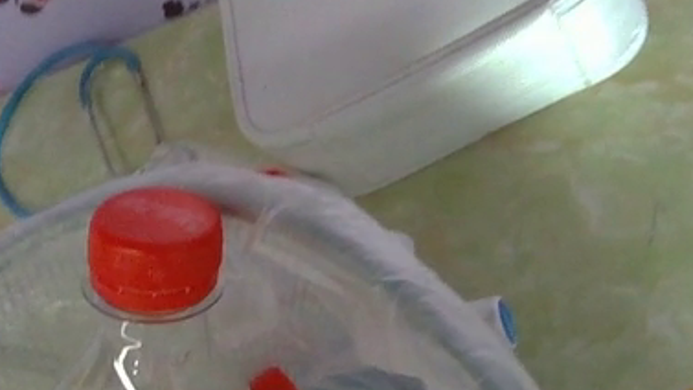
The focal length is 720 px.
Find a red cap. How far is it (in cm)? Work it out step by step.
Position in the image: (155, 249)
Opposite edges: (89, 252), (221, 252)
Span in the image = 221 - 89 = 132 px
Physical span ≈ 2.9 cm
Depth = focal length · physical span / span in the image = 720 · 2.9 / 132 = 15.8 cm
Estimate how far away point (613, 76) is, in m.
0.444
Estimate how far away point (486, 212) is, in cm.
45.1
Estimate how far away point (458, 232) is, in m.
0.455
